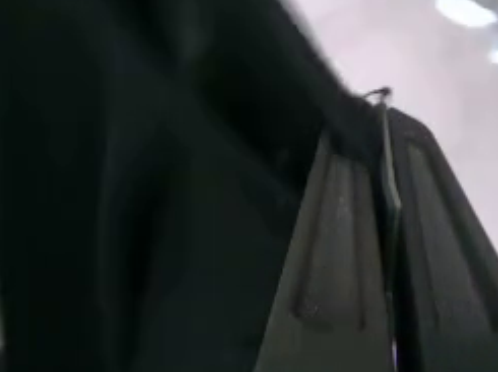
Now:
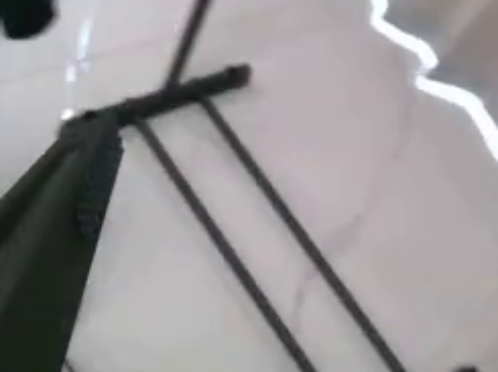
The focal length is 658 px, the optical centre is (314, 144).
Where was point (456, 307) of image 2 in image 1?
out of view
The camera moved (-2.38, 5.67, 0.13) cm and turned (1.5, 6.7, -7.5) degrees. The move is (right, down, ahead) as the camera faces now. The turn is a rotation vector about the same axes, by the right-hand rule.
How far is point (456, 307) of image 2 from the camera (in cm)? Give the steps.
In image 1: out of view, so can't triangulate
Depth ≈ 126.7 cm
